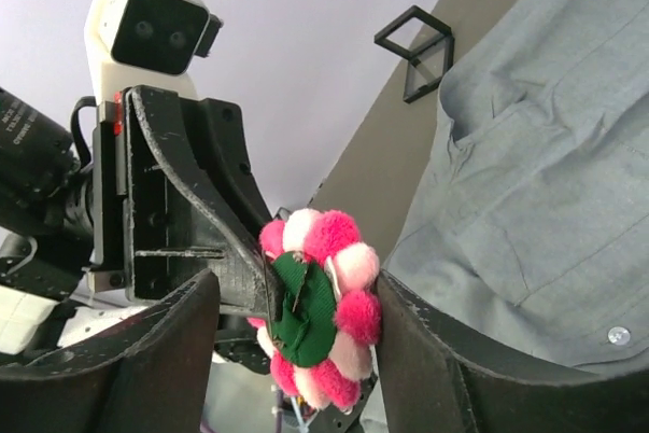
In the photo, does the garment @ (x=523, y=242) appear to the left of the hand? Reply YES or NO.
NO
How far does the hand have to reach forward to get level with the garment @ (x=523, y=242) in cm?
Still 11.6 centimetres.
